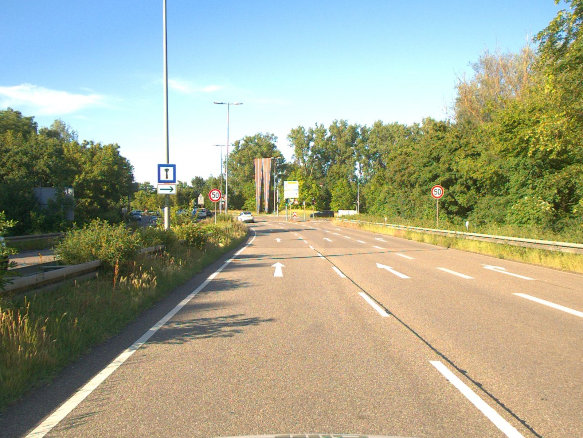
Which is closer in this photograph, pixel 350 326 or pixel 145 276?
pixel 350 326

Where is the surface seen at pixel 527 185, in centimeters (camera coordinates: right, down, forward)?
(1263, -171, 3156)

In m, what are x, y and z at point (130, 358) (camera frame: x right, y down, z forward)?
(-1.75, 1.43, 6.38)

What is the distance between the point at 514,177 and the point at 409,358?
27667 mm

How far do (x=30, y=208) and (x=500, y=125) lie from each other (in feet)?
99.9

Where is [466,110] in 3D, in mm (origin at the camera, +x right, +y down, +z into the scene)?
(20091, -11785, 67315)

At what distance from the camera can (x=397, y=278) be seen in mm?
15084

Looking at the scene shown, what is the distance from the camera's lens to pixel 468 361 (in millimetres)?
6340

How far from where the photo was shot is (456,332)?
8019 mm

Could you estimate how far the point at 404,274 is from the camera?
1623cm

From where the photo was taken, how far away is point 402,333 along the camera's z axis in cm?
799

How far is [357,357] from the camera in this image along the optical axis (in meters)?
6.57

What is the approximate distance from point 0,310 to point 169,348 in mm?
1878

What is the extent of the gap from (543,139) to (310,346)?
24.9 meters

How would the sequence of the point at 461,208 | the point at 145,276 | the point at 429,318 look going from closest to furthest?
the point at 429,318, the point at 145,276, the point at 461,208

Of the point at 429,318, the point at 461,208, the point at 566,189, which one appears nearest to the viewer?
the point at 429,318

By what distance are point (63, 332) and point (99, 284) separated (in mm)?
2744

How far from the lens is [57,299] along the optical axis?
7.66 meters

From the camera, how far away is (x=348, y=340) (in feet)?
24.5

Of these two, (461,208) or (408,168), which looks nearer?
(461,208)

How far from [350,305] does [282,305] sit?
1206mm

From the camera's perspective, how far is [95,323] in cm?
752
